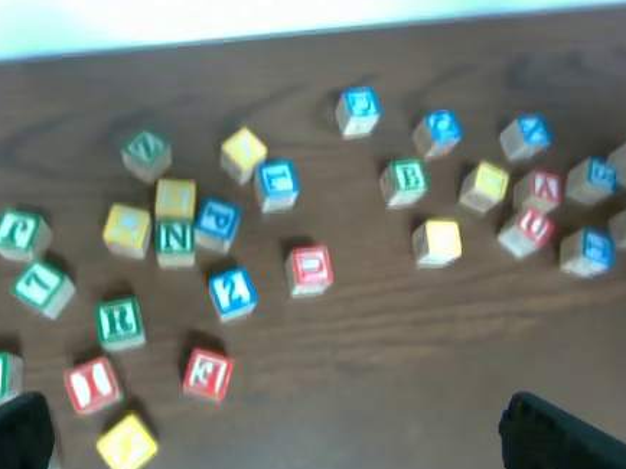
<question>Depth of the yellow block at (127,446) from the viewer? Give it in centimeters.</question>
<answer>31.3</answer>
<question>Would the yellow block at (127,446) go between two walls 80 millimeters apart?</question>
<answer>yes</answer>
